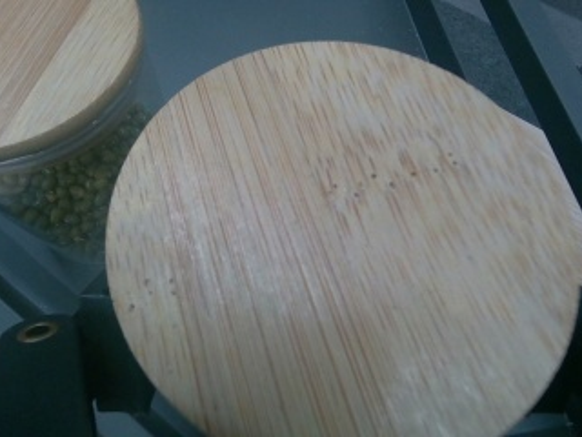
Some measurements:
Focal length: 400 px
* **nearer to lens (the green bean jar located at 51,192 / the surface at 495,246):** The surface at 495,246
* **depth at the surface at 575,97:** 5.4 inches
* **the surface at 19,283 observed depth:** 5.9 inches
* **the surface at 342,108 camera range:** 2.8 inches
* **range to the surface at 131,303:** 2.4 inches
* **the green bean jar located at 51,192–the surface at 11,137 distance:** 0.9 inches
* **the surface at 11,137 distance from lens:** 3.3 inches
